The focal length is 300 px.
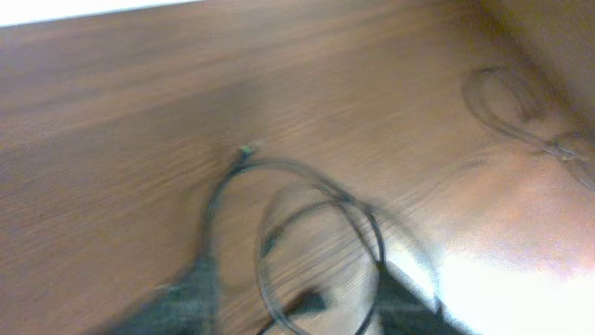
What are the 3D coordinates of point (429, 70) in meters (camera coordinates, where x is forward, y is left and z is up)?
(0.568, -0.247, 0.185)

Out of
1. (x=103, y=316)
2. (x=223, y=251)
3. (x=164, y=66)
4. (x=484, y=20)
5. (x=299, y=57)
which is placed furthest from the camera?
(x=484, y=20)

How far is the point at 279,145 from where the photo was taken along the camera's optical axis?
38.5 cm

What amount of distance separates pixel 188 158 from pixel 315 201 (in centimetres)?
15.7

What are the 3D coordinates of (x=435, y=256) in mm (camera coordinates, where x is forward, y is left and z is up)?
(404, -184, -118)

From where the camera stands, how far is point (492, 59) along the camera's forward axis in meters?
0.68

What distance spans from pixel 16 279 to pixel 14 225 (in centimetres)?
4.6

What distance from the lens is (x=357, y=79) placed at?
486 millimetres

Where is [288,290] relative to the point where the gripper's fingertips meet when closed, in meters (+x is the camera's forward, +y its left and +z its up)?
(0.223, 0.009, -0.096)

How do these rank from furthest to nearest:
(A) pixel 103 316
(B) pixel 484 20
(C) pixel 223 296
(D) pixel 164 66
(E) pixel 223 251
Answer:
(B) pixel 484 20, (D) pixel 164 66, (E) pixel 223 251, (A) pixel 103 316, (C) pixel 223 296

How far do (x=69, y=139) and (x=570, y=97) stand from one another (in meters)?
0.96

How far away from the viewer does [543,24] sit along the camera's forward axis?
68.0cm

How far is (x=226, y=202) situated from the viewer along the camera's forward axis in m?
0.33

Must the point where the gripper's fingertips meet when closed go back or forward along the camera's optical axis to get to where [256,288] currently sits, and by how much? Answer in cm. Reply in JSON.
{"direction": "forward", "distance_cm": 21.2}

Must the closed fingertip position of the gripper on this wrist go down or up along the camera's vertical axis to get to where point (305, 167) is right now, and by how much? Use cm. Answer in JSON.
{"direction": "up", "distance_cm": 3.4}

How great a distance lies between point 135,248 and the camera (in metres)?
0.28

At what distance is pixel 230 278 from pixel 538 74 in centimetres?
92.1

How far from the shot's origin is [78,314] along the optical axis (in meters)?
0.25

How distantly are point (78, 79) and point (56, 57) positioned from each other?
35 mm

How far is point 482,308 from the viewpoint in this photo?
39.7 centimetres

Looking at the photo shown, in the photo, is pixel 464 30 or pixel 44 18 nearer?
pixel 44 18

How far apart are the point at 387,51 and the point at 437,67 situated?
0.12 metres

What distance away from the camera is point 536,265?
0.47 m

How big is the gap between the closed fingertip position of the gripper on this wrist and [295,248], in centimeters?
25.1

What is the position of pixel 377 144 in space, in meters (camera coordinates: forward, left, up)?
(0.446, -0.117, 0.035)

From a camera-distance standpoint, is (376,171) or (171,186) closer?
(171,186)
